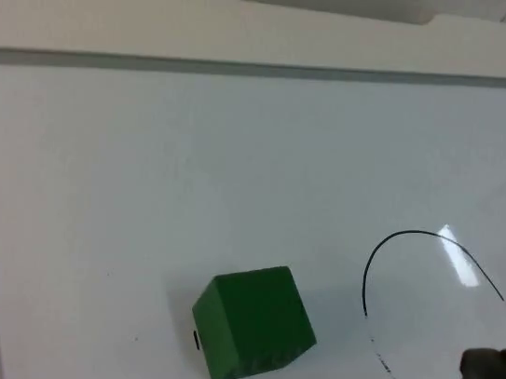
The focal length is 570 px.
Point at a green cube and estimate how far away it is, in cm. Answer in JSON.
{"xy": [253, 321], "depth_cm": 31.1}
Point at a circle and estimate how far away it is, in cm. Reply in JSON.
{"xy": [437, 321], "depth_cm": 43.1}
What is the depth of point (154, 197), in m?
0.396
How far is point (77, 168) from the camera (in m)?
0.387
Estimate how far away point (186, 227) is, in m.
0.393
